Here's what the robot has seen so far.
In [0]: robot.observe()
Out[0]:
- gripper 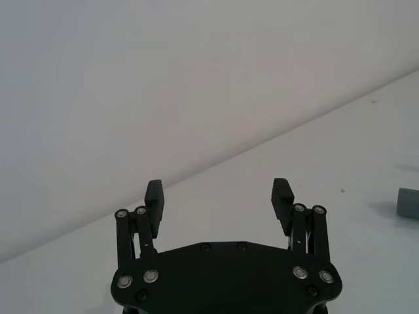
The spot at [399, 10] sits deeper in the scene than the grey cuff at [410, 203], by 26 cm.
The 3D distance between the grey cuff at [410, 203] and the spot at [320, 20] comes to 34 cm.
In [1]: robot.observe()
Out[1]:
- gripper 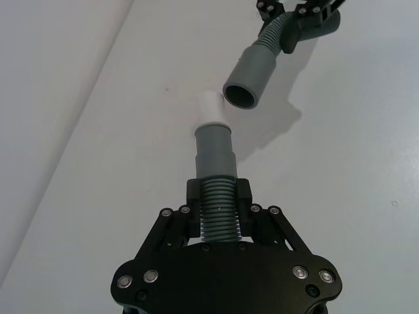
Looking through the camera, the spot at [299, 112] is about 33 cm away.
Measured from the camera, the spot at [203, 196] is 16 cm away.
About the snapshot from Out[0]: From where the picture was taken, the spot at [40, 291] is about 26 cm away.
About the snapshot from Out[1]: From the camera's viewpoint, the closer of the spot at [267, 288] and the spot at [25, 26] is the spot at [267, 288].
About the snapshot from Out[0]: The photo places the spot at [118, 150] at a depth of 37 cm.
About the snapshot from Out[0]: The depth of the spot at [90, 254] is 29 cm.
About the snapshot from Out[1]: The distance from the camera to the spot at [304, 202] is 28 cm.
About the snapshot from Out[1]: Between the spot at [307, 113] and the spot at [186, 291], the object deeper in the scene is the spot at [307, 113].
